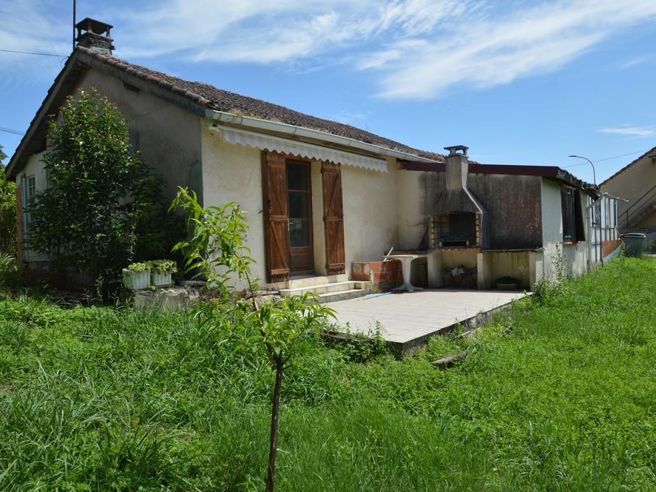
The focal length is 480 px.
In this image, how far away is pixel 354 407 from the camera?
3776 mm

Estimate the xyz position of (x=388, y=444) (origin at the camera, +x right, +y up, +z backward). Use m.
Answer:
(0.41, -1.32, -3.22)

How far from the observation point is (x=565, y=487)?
2.79m

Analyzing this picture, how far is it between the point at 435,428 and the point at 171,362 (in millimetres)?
2339

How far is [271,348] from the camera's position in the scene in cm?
259

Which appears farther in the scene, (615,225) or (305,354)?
(615,225)

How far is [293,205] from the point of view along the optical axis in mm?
9518

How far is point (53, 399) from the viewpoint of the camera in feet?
10.8

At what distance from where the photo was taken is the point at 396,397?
4214mm

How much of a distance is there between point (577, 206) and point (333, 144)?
7518mm

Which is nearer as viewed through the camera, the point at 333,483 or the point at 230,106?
the point at 333,483

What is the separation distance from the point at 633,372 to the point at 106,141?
741 centimetres

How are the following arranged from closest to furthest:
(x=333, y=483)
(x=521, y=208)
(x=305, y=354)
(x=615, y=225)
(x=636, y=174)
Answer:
1. (x=333, y=483)
2. (x=305, y=354)
3. (x=521, y=208)
4. (x=615, y=225)
5. (x=636, y=174)

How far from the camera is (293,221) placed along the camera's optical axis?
9478 mm

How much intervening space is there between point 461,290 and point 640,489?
747 cm

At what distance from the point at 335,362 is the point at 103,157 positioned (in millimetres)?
4918

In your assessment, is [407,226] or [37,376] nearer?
[37,376]

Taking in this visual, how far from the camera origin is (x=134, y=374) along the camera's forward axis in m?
4.04

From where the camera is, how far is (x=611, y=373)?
179 inches

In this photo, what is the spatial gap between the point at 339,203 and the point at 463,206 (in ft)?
8.73

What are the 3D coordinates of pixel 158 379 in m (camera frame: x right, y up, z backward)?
(-1.39, -1.10, -4.02)

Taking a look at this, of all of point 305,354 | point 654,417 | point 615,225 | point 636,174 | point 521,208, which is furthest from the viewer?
point 636,174

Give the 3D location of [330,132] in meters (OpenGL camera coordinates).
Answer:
(0.06, 2.30, -9.84)
